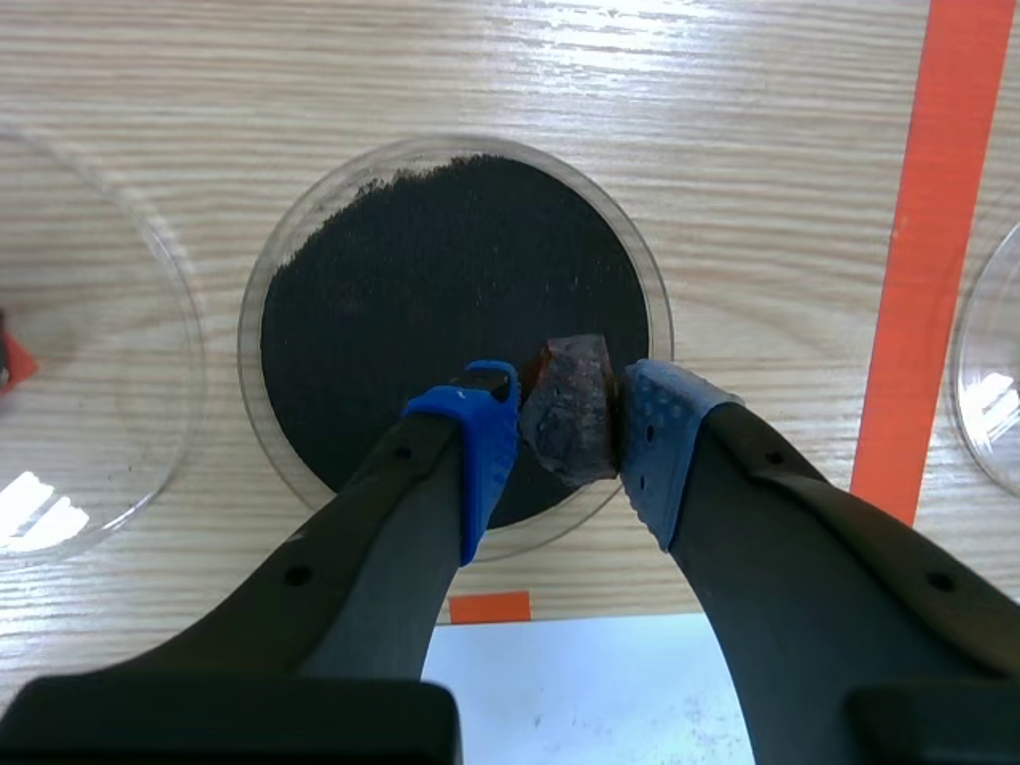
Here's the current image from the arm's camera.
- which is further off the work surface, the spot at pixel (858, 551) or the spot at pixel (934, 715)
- the spot at pixel (934, 715)
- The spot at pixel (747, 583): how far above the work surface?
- approx. 2.2 inches
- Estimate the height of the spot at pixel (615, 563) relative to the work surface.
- approx. 0.0 inches
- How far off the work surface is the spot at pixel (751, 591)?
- approx. 2.2 inches
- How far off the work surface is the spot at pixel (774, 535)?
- approx. 2.4 inches
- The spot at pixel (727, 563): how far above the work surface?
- approx. 1.9 inches
